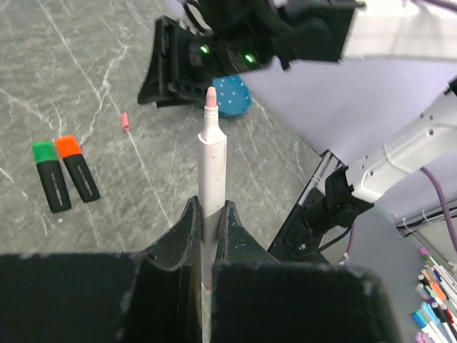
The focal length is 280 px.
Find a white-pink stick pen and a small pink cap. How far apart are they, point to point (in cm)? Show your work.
White-pink stick pen: at (211, 138), depth ≈ 11.2 cm
Small pink cap: at (124, 117), depth ≈ 49.6 cm
Gap in the image plane ≈ 19.7 cm
Depth gap = 49.6 - 11.2 = 38.4 cm
Total distance = √(gap in the image plane² + depth gap²) = √(19.7² + 38.4²) = 43.2 cm
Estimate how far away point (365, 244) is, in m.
0.662
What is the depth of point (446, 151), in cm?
37.5
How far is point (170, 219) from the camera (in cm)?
44.1
